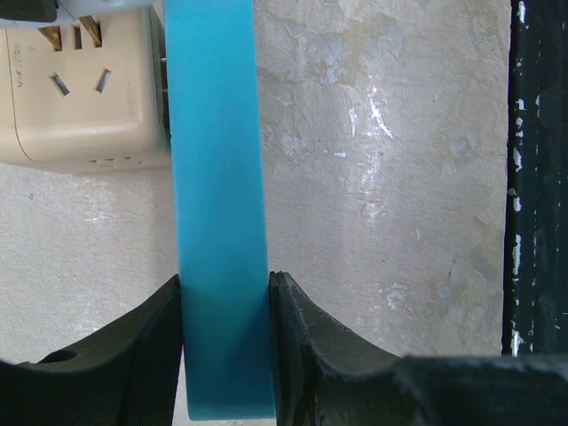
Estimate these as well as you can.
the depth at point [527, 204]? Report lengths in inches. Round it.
It's about 7 in away.

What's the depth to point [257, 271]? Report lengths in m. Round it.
0.13 m from the camera.

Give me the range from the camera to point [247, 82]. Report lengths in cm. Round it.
Roughly 13 cm.

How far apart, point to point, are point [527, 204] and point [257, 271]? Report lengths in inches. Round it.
About 6 in, straight-line.

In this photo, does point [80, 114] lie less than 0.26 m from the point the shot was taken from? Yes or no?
yes

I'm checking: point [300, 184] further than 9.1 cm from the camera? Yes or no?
yes

